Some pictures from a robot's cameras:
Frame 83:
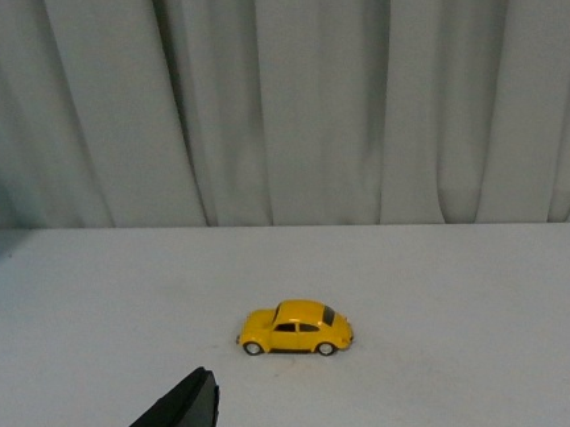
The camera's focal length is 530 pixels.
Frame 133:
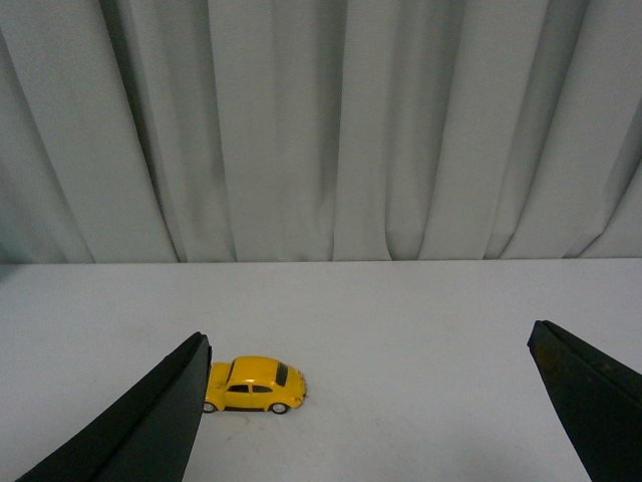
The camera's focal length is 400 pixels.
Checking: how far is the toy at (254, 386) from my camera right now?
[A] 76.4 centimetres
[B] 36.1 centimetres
[B] 36.1 centimetres
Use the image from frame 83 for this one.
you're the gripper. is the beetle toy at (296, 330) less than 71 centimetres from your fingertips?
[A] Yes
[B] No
[A] Yes
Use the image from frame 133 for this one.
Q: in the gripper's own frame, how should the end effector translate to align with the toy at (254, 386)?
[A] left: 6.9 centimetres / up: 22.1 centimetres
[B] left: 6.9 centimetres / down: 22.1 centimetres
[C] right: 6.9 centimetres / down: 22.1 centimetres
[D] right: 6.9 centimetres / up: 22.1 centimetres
[B] left: 6.9 centimetres / down: 22.1 centimetres
